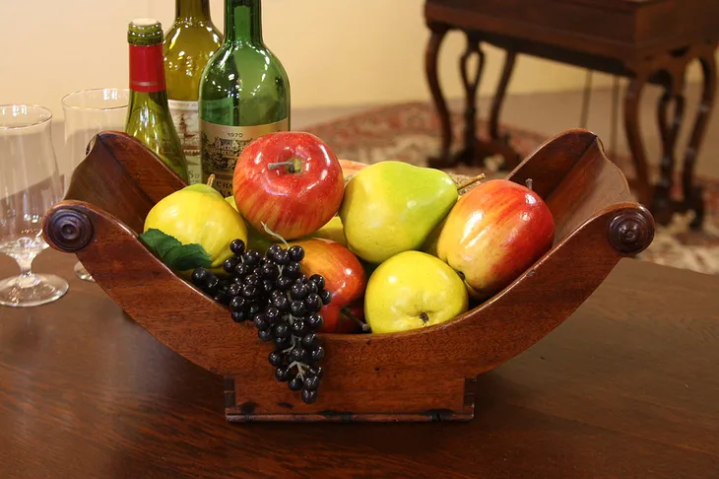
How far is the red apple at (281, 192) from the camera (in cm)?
78.3
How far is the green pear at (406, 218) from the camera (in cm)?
81.1
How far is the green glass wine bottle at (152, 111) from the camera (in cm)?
101.0
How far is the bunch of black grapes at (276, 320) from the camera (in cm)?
70.0
